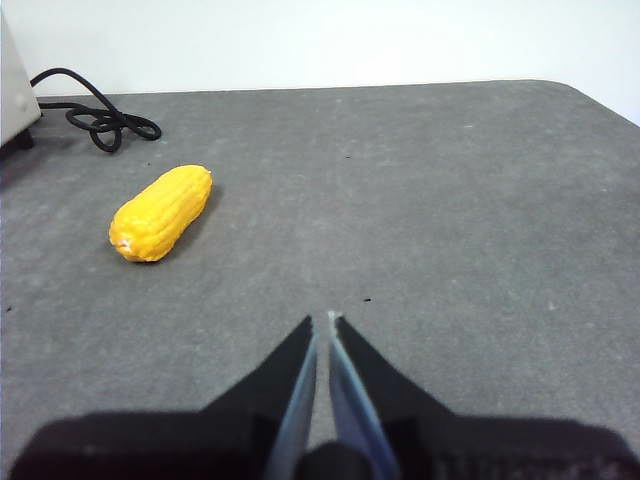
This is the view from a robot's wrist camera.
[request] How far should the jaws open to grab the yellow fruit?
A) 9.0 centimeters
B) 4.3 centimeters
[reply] B
